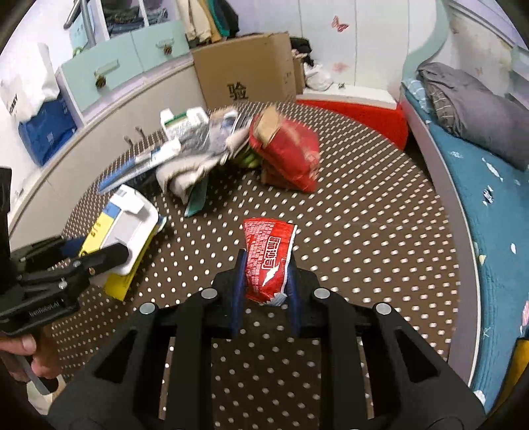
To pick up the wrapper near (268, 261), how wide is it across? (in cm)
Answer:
Around 2.3 cm.
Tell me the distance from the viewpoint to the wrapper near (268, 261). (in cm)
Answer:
Around 10.2 cm.
